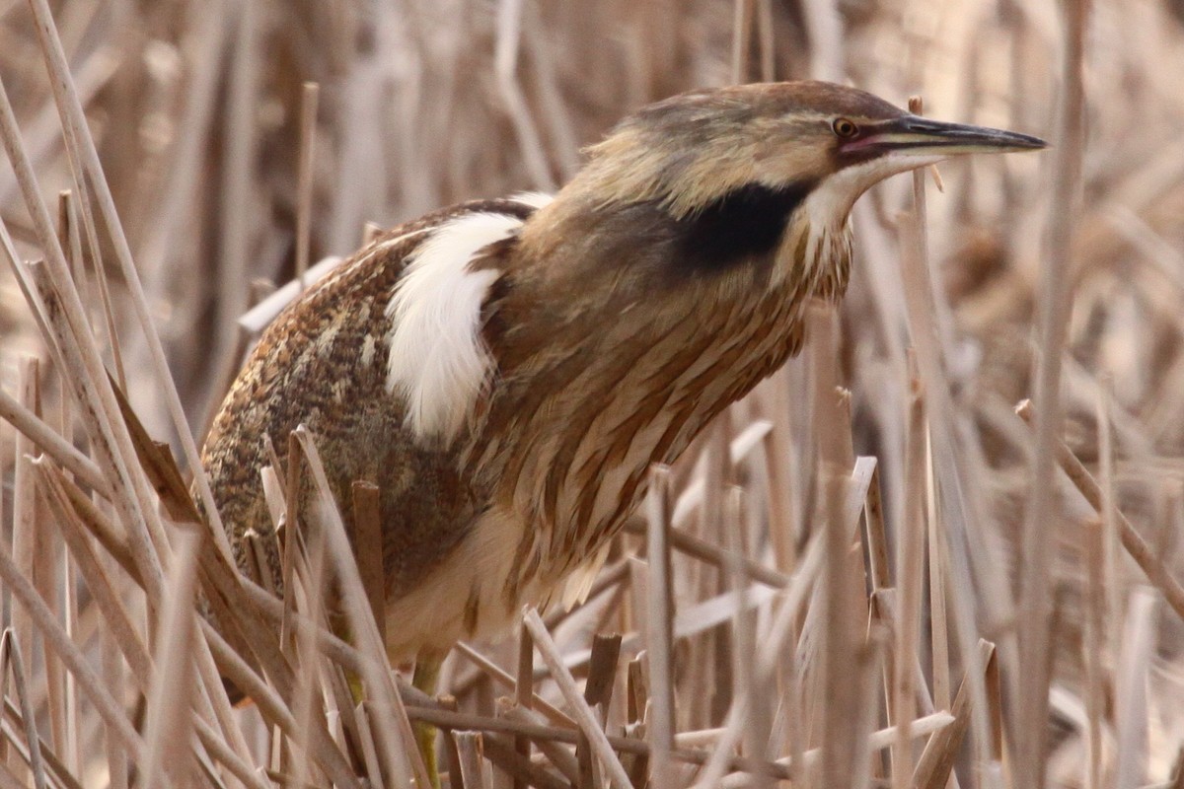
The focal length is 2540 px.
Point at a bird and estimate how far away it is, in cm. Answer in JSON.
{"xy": [563, 341], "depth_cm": 119.0}
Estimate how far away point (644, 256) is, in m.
1.17
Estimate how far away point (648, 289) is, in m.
1.17
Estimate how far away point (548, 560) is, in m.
1.27
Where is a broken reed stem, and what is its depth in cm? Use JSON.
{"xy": [306, 179], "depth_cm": 129.7}
